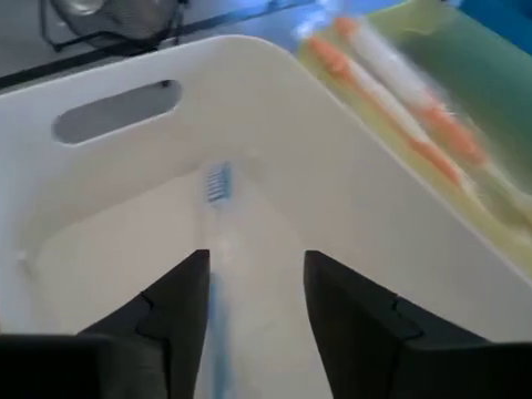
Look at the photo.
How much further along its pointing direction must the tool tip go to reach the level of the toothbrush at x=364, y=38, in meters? I'd say 0.111 m.
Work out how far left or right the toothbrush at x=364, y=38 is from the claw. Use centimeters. About 6.4 cm to the right.
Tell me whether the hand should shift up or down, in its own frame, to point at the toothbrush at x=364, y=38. You'd move up.
